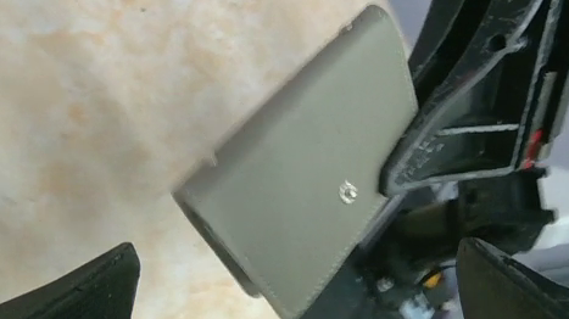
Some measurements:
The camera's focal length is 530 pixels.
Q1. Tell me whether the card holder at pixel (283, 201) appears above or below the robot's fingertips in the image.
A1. above

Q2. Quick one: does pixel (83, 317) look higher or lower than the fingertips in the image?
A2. lower

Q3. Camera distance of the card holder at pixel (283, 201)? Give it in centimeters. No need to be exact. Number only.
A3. 19

